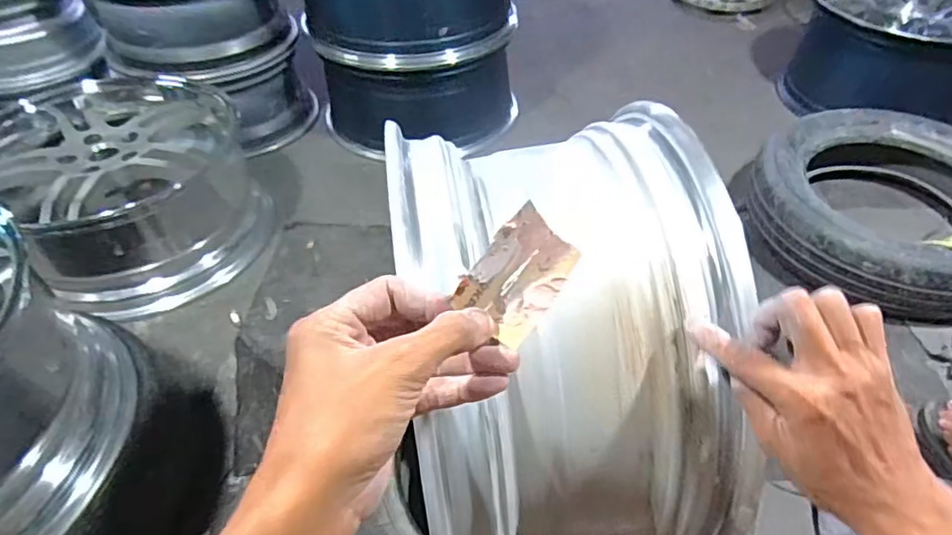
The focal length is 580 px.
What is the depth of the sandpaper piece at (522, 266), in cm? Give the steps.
Endpoints: (532, 203), (452, 308)
Real size ≈ 6.9 cm
Size in the image = √((532 - 452)² + (308 - 203)²) = 132 px
Distance from the camera = focal length · real size / size in the image = 580 · 6.9 / 132 = 30.3 cm
